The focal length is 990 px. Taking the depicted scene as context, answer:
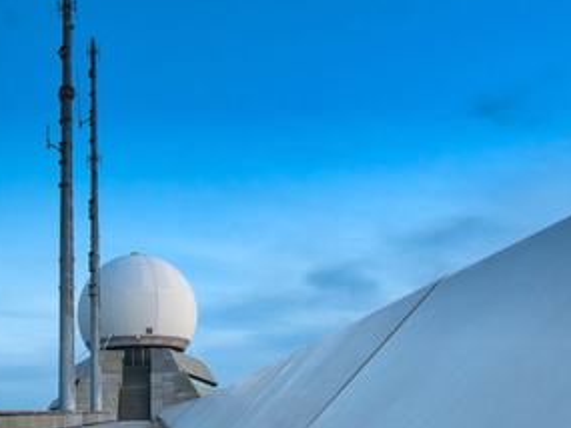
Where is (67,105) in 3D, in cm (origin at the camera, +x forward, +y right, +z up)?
(2787, -628, 314)

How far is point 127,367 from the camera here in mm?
62292

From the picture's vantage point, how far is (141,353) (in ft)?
205

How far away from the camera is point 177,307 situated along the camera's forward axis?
61.6 meters

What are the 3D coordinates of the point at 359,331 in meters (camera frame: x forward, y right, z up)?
(3.94, 0.29, -0.46)

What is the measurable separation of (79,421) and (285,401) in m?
29.6

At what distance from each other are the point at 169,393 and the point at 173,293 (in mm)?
6633

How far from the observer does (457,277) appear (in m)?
2.71

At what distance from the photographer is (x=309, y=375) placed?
422 cm

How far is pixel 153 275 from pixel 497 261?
194 feet

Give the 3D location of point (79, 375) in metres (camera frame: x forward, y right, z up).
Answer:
(60.26, -12.85, -10.09)

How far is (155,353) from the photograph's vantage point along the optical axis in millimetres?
60555

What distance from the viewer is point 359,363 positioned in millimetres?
3196

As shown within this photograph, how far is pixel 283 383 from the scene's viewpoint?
5062mm

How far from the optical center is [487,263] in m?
2.44
